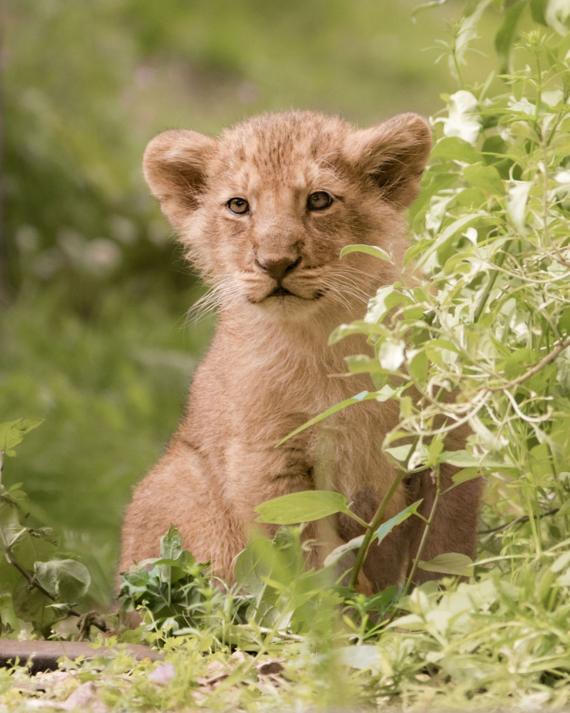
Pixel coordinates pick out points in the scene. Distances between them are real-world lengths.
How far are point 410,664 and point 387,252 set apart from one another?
262cm

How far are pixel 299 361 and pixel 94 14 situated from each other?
13.8 m

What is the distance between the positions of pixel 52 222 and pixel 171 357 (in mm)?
2829

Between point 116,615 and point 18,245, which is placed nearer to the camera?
point 116,615

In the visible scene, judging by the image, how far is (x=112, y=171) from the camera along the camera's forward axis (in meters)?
17.1

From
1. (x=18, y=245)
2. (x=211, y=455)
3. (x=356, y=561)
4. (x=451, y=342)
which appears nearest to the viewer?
(x=451, y=342)

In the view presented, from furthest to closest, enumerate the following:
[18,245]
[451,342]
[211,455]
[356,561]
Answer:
[18,245]
[211,455]
[356,561]
[451,342]

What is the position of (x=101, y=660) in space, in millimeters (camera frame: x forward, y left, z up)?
(4832, 498, -826)

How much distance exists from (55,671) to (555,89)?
287 cm

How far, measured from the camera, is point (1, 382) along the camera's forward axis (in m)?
12.5

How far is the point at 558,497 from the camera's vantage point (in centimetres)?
486

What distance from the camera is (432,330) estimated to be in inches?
179

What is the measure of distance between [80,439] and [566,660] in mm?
7958

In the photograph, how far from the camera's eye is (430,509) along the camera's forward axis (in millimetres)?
6043

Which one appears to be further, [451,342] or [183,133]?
[183,133]

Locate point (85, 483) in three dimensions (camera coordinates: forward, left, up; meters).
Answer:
(10.79, 1.21, -0.77)

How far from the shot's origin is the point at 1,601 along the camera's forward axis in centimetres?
608

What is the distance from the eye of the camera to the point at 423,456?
458 centimetres

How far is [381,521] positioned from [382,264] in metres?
0.93

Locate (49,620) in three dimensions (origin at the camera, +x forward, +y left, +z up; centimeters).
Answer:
(595, 79, -88)

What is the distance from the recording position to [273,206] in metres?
6.14

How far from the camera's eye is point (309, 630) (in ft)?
16.0

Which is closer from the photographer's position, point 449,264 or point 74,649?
point 449,264
